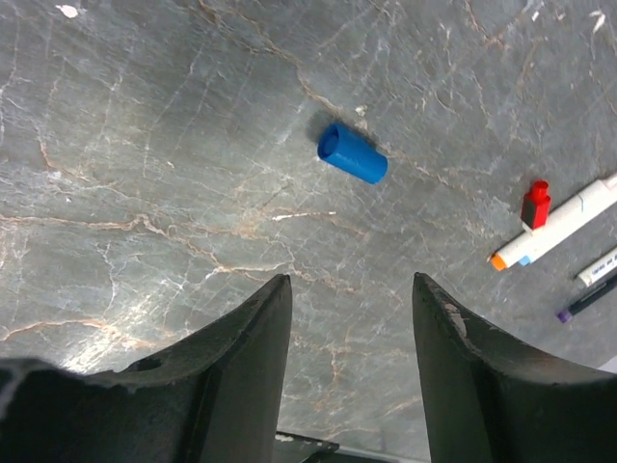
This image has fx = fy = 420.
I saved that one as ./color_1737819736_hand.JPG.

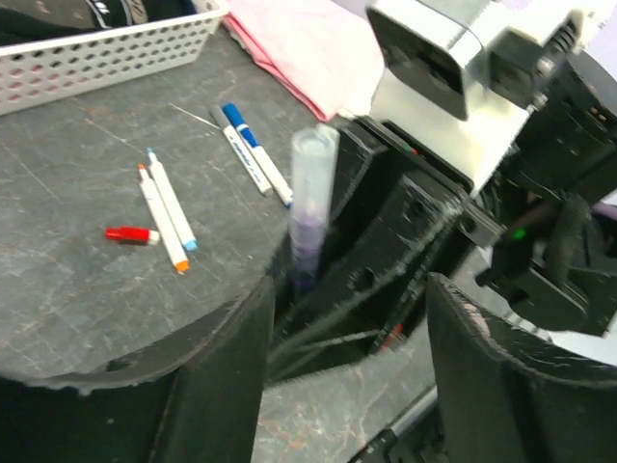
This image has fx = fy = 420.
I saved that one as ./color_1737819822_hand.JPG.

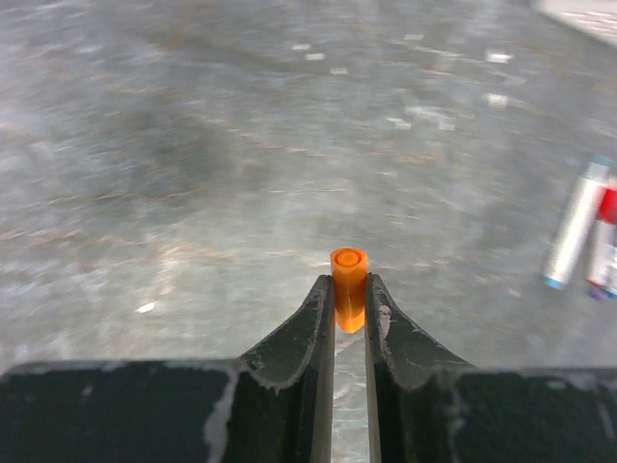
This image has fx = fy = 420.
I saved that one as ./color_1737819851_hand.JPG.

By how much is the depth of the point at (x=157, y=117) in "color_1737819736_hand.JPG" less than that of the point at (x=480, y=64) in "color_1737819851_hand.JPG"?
6.7 cm.
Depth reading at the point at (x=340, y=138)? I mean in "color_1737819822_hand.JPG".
~16.3 cm.
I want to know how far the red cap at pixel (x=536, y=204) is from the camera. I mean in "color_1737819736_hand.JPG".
~24.5 cm.
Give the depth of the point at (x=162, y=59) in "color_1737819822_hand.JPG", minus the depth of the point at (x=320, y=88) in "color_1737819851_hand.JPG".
27.2 cm.
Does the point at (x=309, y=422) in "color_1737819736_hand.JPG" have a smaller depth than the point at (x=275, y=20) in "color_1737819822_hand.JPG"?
Yes.
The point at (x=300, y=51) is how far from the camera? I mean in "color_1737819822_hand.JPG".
~58.8 cm.
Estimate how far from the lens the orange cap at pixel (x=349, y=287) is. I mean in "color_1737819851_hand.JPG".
~13.6 cm.
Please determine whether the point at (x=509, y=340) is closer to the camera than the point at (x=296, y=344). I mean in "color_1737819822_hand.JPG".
Yes.
